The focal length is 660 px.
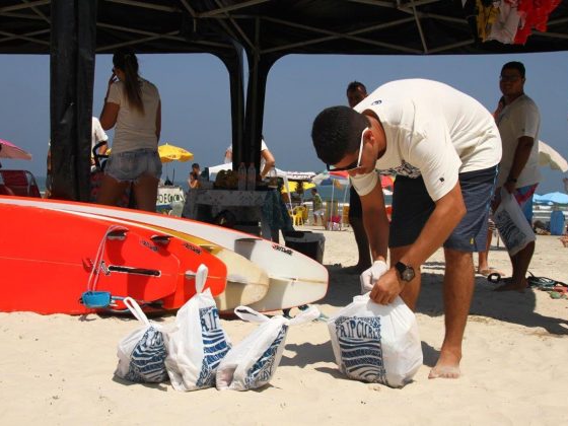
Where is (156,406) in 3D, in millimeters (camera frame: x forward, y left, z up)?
(2383, 465, -705)

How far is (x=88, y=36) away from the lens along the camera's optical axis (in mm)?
4282

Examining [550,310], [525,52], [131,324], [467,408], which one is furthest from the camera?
[525,52]

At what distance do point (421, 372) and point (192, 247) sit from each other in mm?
1553

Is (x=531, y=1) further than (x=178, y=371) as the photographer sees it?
Yes

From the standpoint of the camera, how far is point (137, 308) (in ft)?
8.92

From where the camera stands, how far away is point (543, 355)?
3.43 metres

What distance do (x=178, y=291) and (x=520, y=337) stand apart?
2023 mm

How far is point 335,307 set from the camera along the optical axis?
455cm

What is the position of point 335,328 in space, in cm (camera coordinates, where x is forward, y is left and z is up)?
(286, -22, -50)

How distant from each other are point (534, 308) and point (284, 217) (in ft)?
8.20

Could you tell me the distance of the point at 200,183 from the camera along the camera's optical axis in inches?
280

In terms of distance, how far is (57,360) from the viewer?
285cm

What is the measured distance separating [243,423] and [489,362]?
1558 millimetres

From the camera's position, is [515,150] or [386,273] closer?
[386,273]

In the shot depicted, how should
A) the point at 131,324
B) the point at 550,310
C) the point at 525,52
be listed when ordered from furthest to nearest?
the point at 525,52 → the point at 550,310 → the point at 131,324

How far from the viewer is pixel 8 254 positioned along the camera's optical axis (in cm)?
379

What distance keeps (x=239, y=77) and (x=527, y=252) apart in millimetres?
4199

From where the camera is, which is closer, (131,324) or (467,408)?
(467,408)

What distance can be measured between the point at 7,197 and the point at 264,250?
167 cm

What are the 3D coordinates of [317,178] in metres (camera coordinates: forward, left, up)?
(30.34, -1.57, 1.62)

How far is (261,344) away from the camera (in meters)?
2.57

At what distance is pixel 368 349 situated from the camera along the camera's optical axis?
2.75 m
